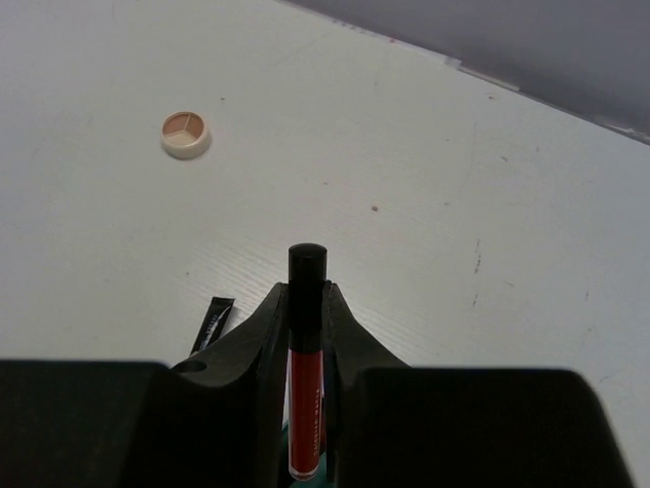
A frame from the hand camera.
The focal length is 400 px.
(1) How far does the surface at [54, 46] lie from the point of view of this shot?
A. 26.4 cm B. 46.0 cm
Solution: B
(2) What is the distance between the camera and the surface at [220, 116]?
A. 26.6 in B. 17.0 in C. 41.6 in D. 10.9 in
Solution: B
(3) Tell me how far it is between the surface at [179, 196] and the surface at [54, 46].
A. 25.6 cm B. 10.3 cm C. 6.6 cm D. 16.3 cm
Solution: A
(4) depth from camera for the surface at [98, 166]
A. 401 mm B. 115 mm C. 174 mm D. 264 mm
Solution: A
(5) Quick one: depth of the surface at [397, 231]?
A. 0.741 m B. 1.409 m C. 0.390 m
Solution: C
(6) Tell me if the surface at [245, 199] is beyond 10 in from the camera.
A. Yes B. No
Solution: A
